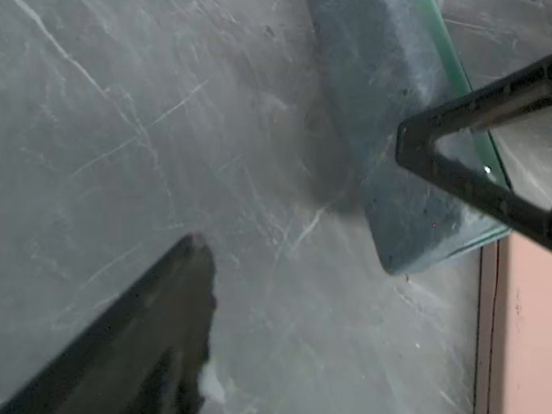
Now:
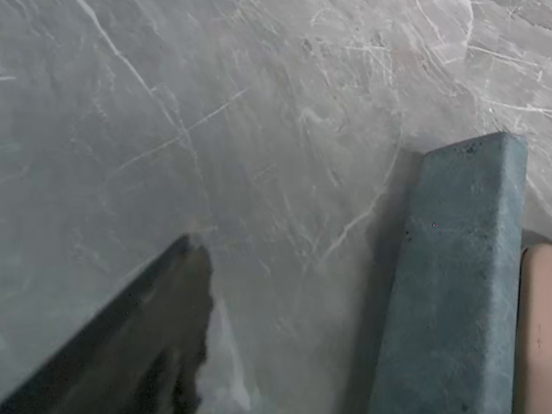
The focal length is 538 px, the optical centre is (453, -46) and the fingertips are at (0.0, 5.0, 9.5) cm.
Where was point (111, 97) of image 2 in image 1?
[62, 102]
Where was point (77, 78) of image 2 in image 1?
[24, 86]
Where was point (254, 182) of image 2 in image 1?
[218, 175]
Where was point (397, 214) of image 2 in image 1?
[368, 193]
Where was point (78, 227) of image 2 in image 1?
[34, 237]
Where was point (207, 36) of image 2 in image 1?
[162, 31]
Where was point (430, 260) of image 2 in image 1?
[403, 239]
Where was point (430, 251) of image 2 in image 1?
[401, 230]
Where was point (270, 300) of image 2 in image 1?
[241, 291]
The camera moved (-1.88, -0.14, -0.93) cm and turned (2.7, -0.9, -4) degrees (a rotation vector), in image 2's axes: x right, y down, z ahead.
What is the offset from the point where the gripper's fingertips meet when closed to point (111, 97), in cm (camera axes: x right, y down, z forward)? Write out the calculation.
Same point in image 1: (62, 102)
Lens distortion: small
Without the rotation = (62, 102) rotated by (-2.7, 0.9, 4) degrees = (60, 100)
Disparity in x = 60 - 111 = -51 px
Pixels from centre = 60 - 453 = -393 px
Depth = (focal length · move right - pixels from centre · move ahead) / disparity = (538 · (-1.88) - (-393) · (-0.93)) / (-51) = (-1011.44 - 365.49) / (-51) = -1376.93 / (-51) = 27.0 cm
Right of the camera ≈ -17.1 cm
Down from the camera ≈ 6.7 cm
From the fingertips = (right, down, depth) - fingertips = (-17.1, 6.7, 27.0) - (0.0, 5.0, 9.5) = (-17.1, 1.7, 17.5) cm
Is that point where the fingertips would close? no
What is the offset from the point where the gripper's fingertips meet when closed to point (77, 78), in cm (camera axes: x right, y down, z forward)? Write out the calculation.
Same point in image 1: (24, 86)
Lens distortion: small
Without the rotation = (24, 86) rotated by (-2.7, 0.9, 4) degrees = (24, 81)
Disparity in x = 24 - 77 = -53 px
Pixels from centre = 24 - 453 = -429 px
Depth = (focal length · move right - pixels from centre · move ahead) / disparity = (538 · (-1.88) - (-429) · (-0.93)) / (-53) = (-1011.44 - 398.97) / (-53) = -1410.41 / (-53) = 26.6 cm
Right of the camera ≈ -18.6 cm
Down from the camera ≈ 5.7 cm
From the fingertips = (right, down, depth) - fingertips = (-18.6, 5.7, 26.6) - (0.0, 5.0, 9.5) = (-18.6, 0.7, 17.1) cm
Is that point where the fingertips would close? no
